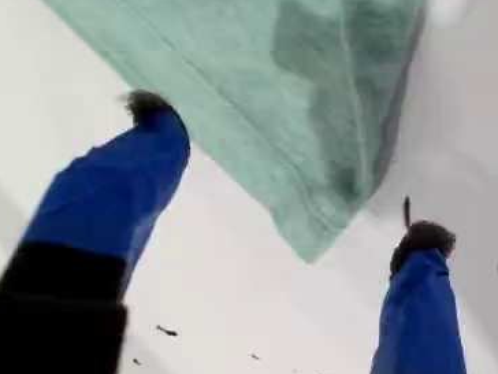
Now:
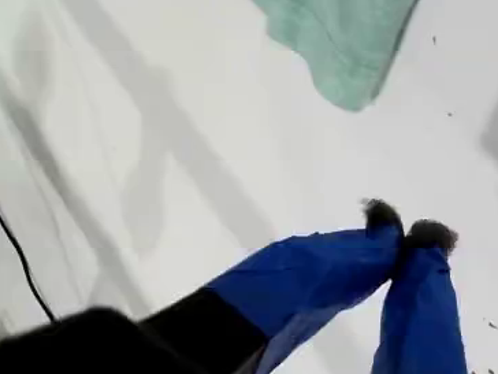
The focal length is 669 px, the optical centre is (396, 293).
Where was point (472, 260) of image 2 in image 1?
[304, 314]
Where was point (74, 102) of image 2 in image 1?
out of view
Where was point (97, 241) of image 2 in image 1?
out of view
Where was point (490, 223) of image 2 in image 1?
[321, 281]
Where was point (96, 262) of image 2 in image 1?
out of view
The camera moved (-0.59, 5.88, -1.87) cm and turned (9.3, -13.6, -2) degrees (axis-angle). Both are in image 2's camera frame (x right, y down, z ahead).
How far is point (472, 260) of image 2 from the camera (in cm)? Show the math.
In image 1: (304, 314)
Lens distortion: small
Without the rotation = (304, 314) rotated by (-9.3, 13.6, 2) degrees = (461, 424)
Disparity in y = 424 - 260 = 164 px
Pixels from centre = 424 - 293 = 131 px
Depth = (focal length · move down - pixels from centre · move ahead) / disparity = (669 · 5.88 - 131 · (-1.87)) / 164 = (3933.72 - (-244.97)) / 164 = 4178.69 / 164 = 25.5 cm
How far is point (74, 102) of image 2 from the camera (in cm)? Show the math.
In image 1: out of view, so can't triangulate
Depth ≈ 44.5 cm
